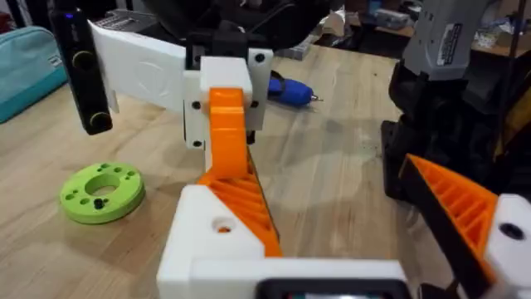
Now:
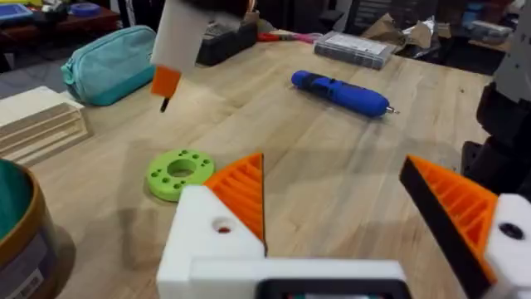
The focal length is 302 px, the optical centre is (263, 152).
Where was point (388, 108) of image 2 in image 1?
[313, 96]
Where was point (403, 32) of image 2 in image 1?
[319, 22]
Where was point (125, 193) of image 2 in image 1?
[36, 224]
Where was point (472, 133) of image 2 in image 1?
[388, 113]
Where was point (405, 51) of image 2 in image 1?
[322, 40]
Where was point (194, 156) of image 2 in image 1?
[116, 169]
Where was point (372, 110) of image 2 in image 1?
[298, 99]
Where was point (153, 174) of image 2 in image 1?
[68, 197]
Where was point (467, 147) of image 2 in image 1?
[385, 126]
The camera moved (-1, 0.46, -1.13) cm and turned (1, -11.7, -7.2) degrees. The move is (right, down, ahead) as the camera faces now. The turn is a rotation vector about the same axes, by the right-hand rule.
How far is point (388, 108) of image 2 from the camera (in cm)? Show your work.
Same point in image 1: (313, 96)
Lens distortion: small
Without the rotation = (313, 96) rotated by (-1, 11.7, 7.2) degrees = (386, 109)
Shift in x = 386 − 388 = -2 px, too small to triangulate
Depth by eye ≈ 57.8 cm
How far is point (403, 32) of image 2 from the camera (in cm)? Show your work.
Same point in image 1: (319, 22)
Lens distortion: small
Without the rotation = (319, 22) rotated by (-1, 11.7, 7.2) degrees = (402, 32)
Shift in x = 402 − 403 = -1 px, too small to triangulate
Depth by eye ≈ 103.2 cm
